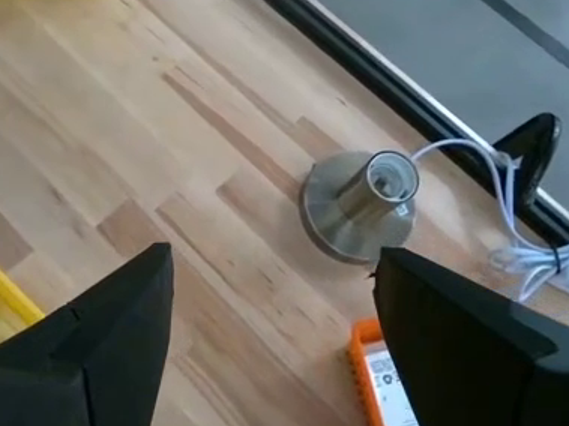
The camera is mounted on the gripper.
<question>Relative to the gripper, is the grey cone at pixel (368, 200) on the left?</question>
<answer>Nope</answer>
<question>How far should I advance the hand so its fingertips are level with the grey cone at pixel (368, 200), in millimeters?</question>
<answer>245 millimeters</answer>
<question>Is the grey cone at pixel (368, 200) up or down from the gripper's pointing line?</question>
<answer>Down</answer>
